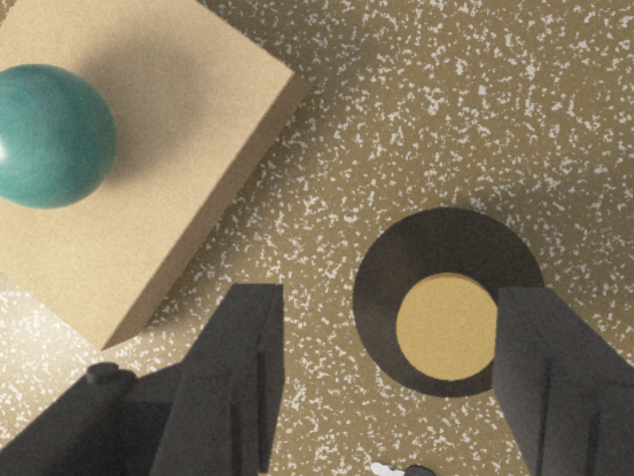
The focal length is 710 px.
1. Compute the depth of the box @ <169, 126> in camera coordinates. No need to be exact. Answer in a sentence.
Along the camera's viewing axis, the box @ <169, 126> is 35 centimeters out.
2. So how far is the box @ <169, 126> from the surface at <127, 78>? No need to be exact. Answer in a sentence.
The real-world distance between the box @ <169, 126> and the surface at <127, 78> is approximately 3 centimeters.
3. Depth reading at the ball @ <39, 137>? No need to be exact. Answer in a sentence.
The distance from the camera to the ball @ <39, 137> is 30 centimeters.
